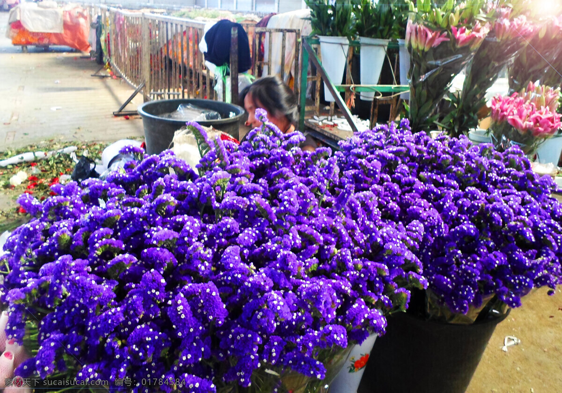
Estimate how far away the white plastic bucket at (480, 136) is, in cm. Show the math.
Edge pixels: (467, 135), (490, 135)
Physical span ≈ 15.0 cm
Span in pixels = 490 − 467 = 23 px
Focal length ≈ 410 px
Distance from the camera = focal length × physical span / span in pixels = 410 × 15.0 / 23 = 267.4 cm
